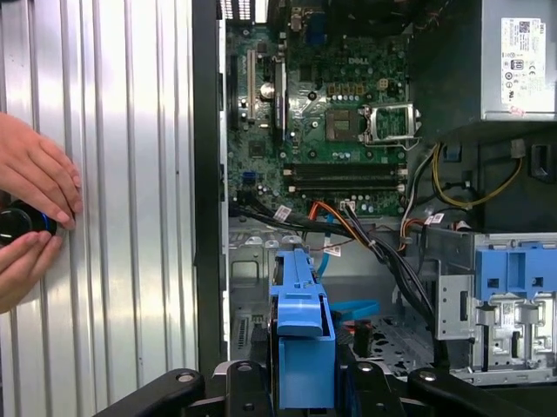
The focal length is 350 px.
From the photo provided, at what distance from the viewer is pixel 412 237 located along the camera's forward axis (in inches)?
17.70

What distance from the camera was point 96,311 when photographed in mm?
456

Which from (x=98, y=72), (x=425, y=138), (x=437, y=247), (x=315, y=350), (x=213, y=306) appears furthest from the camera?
(x=98, y=72)

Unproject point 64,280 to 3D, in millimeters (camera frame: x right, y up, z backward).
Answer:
(-280, -90, -453)

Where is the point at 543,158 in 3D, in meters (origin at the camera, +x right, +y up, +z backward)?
(0.255, 0.051, -0.326)

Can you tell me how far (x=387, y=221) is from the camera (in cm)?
46.4

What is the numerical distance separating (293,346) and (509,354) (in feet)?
0.99

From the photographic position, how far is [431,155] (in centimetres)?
44.5

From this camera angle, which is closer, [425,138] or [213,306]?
[213,306]

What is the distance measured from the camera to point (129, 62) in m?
0.45

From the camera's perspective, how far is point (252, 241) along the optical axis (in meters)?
0.30

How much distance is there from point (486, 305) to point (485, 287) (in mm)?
23

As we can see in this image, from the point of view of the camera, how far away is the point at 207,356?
0.29 metres

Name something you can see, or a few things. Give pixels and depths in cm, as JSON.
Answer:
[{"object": "cage floor", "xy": [387, 343], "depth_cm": 40.8}]

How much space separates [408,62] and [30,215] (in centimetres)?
50.5

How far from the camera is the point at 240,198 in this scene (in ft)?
1.39

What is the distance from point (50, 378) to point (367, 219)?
47.5 cm

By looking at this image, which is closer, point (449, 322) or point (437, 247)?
point (449, 322)
